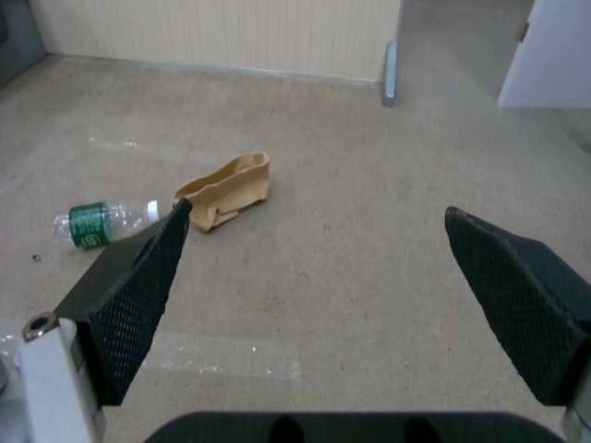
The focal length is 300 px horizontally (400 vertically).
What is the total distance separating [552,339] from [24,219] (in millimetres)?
801

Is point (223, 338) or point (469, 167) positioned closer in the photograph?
point (223, 338)

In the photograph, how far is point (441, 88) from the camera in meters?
1.071

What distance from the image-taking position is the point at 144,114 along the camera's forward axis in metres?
0.867

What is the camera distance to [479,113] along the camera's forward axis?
967 mm

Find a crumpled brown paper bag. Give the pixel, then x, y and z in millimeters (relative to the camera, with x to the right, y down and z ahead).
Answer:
[229, 187], at (-134, -53, 603)

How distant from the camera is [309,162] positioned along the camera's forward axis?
756 mm

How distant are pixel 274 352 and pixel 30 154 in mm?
726

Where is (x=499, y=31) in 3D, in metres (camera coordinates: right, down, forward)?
(1.055, -0.753, 1.556)

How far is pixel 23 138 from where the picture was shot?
2.521ft

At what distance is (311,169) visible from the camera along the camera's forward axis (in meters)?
0.738

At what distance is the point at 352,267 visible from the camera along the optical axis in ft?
1.828

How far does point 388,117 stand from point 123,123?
76.5cm

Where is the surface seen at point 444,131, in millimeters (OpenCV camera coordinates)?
(432, -203, 884)

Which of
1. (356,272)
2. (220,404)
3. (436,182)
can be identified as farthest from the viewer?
(436,182)

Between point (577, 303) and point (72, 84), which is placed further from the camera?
point (72, 84)

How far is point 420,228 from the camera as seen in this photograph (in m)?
0.627

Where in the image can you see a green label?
(101, 222)

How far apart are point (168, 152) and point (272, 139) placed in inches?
10.48
